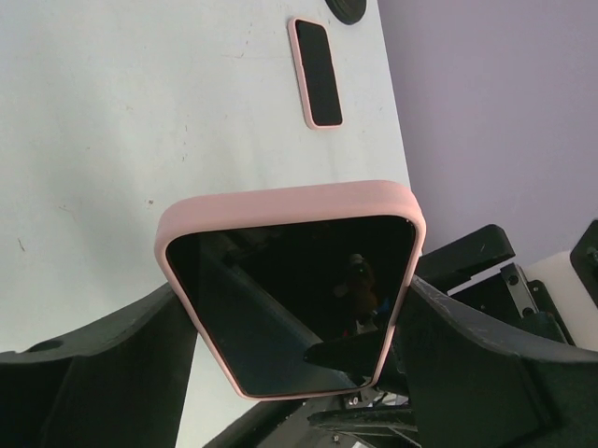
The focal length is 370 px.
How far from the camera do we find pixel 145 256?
333mm

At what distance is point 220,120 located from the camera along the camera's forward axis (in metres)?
0.40

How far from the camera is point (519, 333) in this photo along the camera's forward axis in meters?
0.08

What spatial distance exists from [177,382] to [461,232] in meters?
0.74

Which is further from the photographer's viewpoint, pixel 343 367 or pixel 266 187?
pixel 266 187

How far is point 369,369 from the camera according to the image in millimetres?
168

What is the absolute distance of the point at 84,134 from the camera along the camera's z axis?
0.987ft

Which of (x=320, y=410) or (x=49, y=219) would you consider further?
(x=320, y=410)

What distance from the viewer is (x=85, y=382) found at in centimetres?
6.8

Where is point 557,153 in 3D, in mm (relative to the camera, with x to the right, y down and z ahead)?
(435, -125, 616)

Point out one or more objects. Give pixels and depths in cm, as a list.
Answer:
- phone [317,70]: 51.3 cm

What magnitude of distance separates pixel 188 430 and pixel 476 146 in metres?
0.66

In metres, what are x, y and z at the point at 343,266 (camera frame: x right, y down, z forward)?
(0.013, 0.012, 0.114)

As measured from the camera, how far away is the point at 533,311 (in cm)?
20.0

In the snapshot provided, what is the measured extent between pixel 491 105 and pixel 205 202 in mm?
706

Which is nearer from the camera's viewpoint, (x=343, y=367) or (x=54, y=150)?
(x=343, y=367)

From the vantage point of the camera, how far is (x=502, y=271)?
0.723 feet

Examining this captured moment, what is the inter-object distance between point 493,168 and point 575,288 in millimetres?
553
